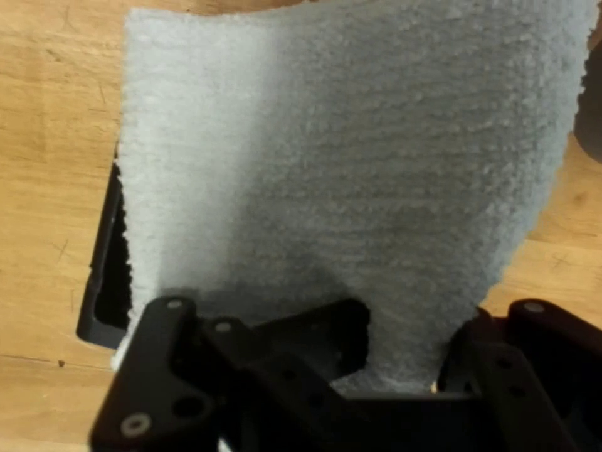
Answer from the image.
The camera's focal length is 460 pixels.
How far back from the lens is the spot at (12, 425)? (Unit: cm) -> 34.8 cm.
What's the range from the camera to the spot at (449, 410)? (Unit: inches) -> 3.5 in.
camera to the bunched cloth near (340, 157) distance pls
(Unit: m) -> 0.131 m.
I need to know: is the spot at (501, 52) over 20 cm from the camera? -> Nope.
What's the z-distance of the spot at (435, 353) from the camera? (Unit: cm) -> 13.1 cm.
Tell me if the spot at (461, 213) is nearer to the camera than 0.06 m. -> Nope.
